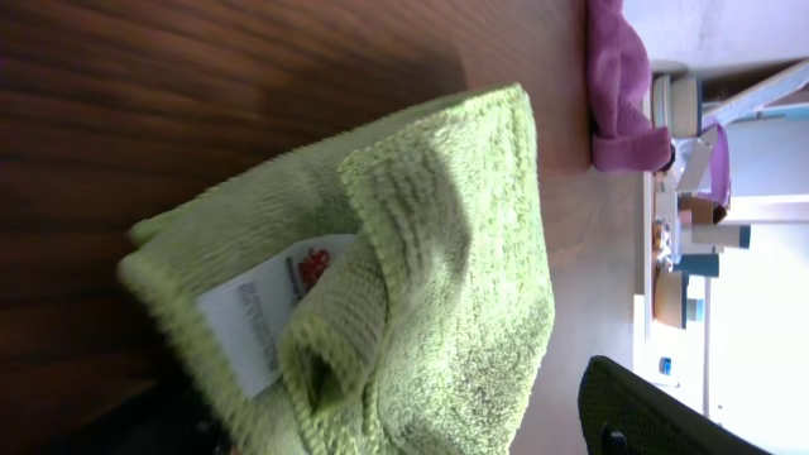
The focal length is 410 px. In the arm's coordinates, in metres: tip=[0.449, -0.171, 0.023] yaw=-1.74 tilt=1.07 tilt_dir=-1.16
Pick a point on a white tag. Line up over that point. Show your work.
White tag: at (248, 305)
Where the gripper would land: (397, 372)
Gap right in the image ≈ -0.037 m
Gap up in the image ≈ 0.020 m
Image right, in the arm's axes = (cos(yaw), sin(yaw)) = (cos(-1.74), sin(-1.74)) = (-0.168, -0.986)
Image up, in the arm's axes = (-sin(yaw), cos(yaw)) = (0.986, -0.168)
Move = gap right × image right + gap up × image up = -0.037 × (-0.168, -0.986) + 0.020 × (0.986, -0.168) = (0.026, 0.033) m
New position = tip + move = (0.449, -0.171) + (0.026, 0.033) = (0.475, -0.138) m
Length of the move = √(0.026² + 0.033²) = 0.042 m
Lined up to begin with (within 0.02 m)? 0.042 ≥ 0.02, so no
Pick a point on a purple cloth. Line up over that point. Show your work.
Purple cloth: at (630, 145)
Where the gripper would land: (397, 372)
Gap right in the image ≈ 0.414 m
Gap up in the image ≈ 0.141 m
Image right, in the arm's axes = (cos(yaw), sin(yaw)) = (cos(-1.74), sin(-1.74)) = (-0.168, -0.986)
Image up, in the arm's axes = (-sin(yaw), cos(yaw)) = (0.986, -0.168)
Move = gap right × image right + gap up × image up = 0.414 × (-0.168, -0.986) + 0.141 × (0.986, -0.168) = (0.069, -0.432) m
New position = tip + move = (0.449, -0.171) + (0.069, -0.432) = (0.518, -0.603) m
Length of the move = √(0.069² + (-0.432)²) = 0.437 m
Lined up to begin with (within 0.02 m)? 0.437 ≥ 0.02, so no
